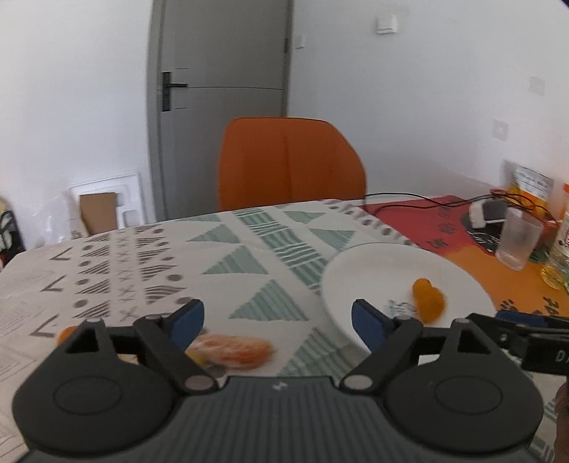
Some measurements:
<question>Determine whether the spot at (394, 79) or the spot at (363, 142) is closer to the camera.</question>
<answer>spot at (394, 79)</answer>
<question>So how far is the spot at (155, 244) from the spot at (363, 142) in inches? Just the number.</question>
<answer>40.6</answer>
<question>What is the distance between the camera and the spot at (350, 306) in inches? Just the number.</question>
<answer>10.2</answer>
